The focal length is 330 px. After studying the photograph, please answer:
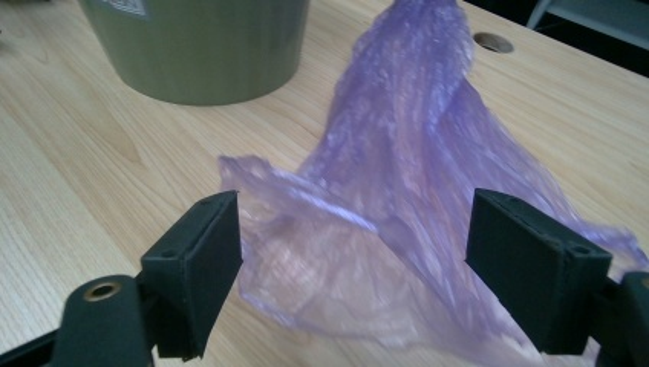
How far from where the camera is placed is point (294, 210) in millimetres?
201

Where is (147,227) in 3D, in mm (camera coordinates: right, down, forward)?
(-99, 25, 186)

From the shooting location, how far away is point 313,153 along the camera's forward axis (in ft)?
0.78

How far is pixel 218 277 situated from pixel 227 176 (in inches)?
5.54

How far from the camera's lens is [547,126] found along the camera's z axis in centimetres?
29.9

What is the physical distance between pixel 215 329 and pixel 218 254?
95 mm

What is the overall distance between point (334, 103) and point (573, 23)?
80.13 inches

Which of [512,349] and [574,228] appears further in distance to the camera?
[574,228]

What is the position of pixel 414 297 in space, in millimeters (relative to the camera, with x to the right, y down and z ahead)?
(48, 61, 176)

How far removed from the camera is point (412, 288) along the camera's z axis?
0.587ft

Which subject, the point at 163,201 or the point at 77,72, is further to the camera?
the point at 77,72

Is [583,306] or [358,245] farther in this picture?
[358,245]

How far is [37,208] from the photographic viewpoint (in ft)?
0.61

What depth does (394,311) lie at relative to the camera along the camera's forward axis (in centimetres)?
17.2

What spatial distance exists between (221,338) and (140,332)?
0.12m

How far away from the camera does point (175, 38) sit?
213 millimetres

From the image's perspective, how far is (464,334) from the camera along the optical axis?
0.543ft

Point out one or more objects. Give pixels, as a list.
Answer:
- bag (398, 199)
